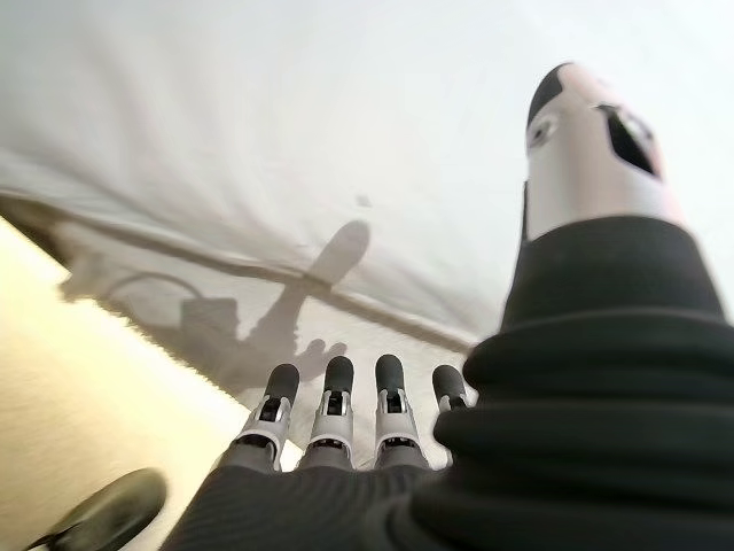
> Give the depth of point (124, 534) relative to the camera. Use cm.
35 cm
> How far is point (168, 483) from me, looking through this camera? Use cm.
38 cm
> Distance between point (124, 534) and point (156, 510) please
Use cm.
3 cm
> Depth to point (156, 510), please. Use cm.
37 cm
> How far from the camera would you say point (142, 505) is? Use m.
0.37 m
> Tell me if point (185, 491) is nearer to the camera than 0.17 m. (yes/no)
No
